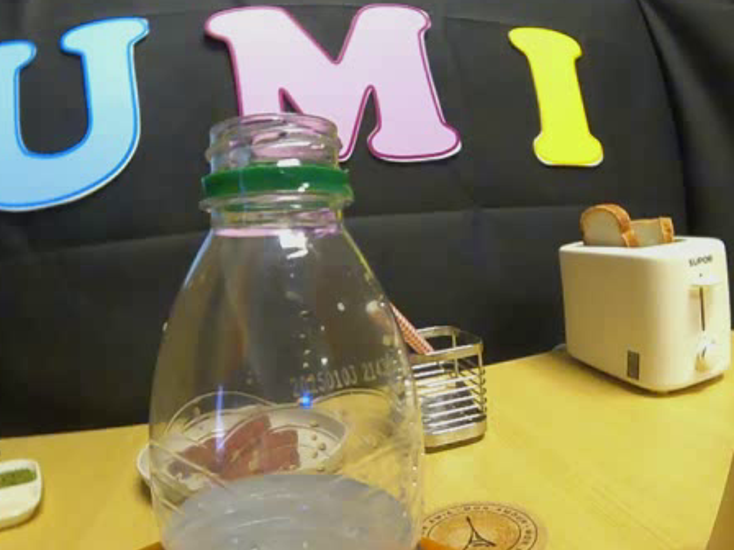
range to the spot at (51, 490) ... 15.1 inches
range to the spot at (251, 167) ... 4.0 inches
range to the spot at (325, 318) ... 4.0 inches
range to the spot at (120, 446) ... 20.1 inches
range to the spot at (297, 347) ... 3.8 inches
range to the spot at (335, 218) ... 4.4 inches
